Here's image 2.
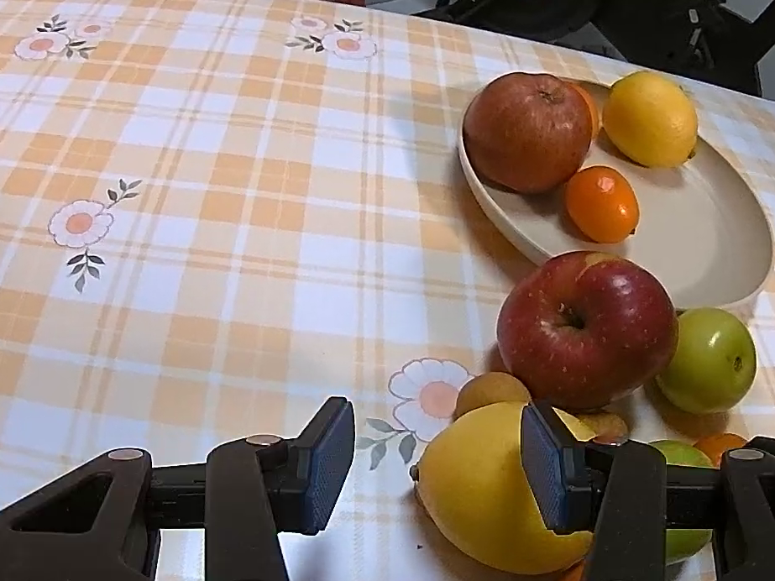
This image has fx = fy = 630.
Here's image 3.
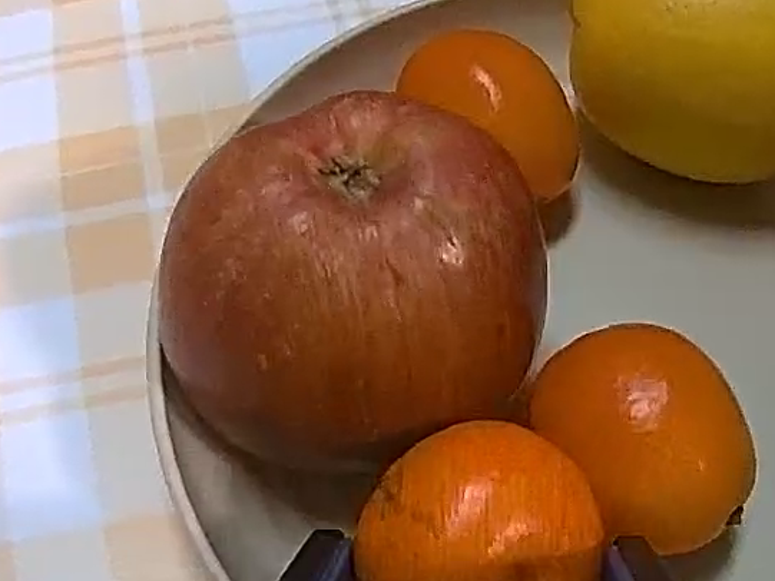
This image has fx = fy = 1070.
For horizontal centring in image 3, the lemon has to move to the left.
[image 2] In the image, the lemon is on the right.
